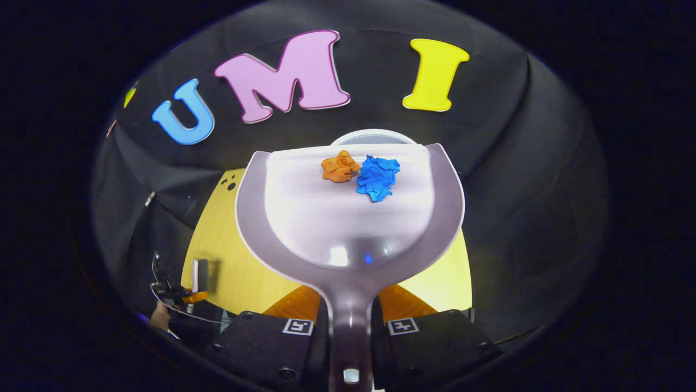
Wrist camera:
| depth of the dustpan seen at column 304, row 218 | 15.6 centimeters |
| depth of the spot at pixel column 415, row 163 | 16.4 centimeters |
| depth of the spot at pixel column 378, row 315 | 7.6 centimeters |
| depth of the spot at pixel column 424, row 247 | 12.8 centimeters |
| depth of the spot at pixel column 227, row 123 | 37.3 centimeters |
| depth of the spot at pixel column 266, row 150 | 50.8 centimeters |
